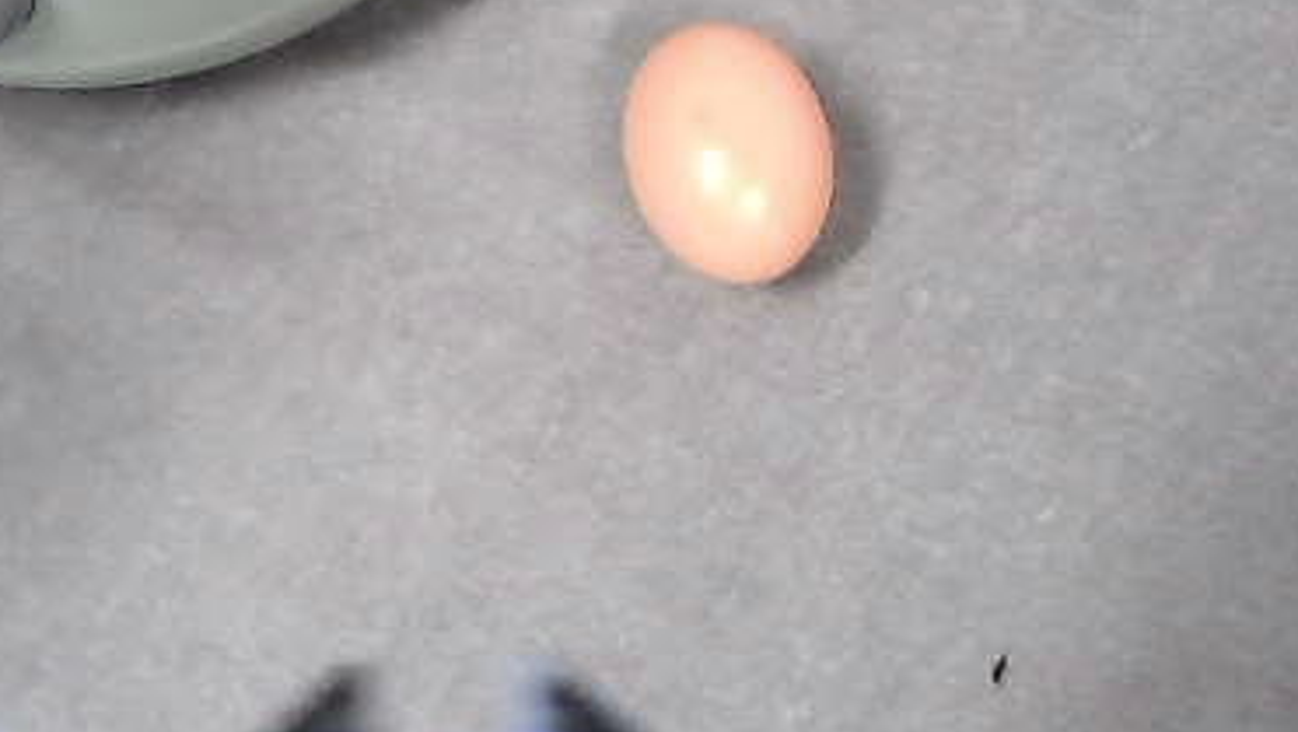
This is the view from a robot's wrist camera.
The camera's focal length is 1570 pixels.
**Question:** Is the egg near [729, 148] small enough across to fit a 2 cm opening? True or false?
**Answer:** False.

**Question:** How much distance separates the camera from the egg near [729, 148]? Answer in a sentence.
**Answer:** Seen from the camera, the egg near [729, 148] lies at a depth of 32.9 cm.

